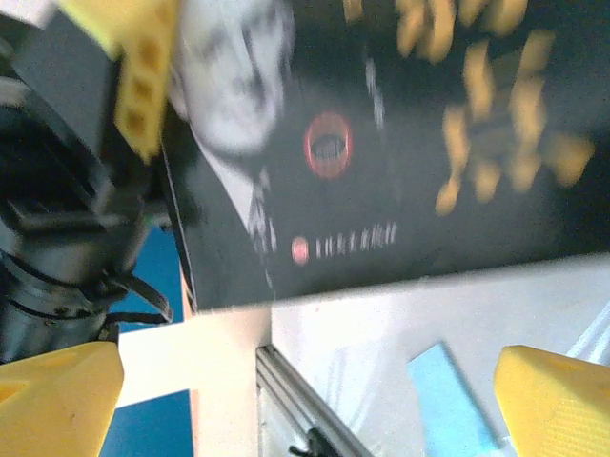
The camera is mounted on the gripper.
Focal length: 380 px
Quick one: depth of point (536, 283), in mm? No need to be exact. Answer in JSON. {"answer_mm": 218}
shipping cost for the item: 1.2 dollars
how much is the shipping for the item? the shipping costs 1.2 dollars.
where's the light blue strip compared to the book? the light blue strip is below the book in the view, on the pale surface.
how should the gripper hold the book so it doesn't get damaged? firmly but gently, without bending it
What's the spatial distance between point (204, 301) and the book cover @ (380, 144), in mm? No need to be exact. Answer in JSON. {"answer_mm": 90}
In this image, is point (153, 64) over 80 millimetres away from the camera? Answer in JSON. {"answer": true}
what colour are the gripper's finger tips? yellow
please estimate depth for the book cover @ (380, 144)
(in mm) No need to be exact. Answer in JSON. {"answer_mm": 96}
